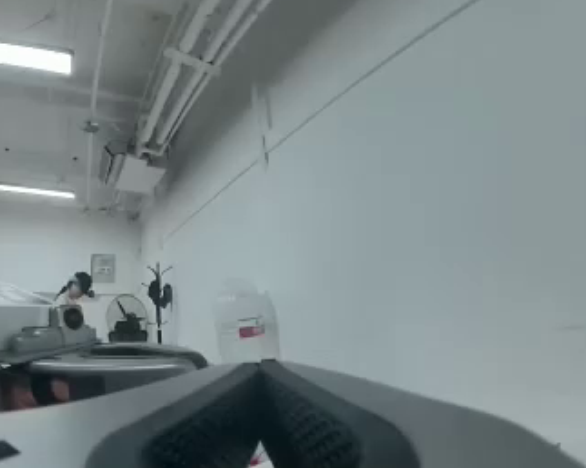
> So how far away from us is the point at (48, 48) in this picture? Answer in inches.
Somewhere near 44.8 in.
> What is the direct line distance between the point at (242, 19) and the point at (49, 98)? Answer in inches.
It's about 91.5 in.
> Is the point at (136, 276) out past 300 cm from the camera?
Yes.
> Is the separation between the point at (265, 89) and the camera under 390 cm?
Yes.
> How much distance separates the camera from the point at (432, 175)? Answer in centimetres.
Looks like 92.8 cm.
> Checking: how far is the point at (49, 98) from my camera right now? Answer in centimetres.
I'd estimate 201.0 cm.
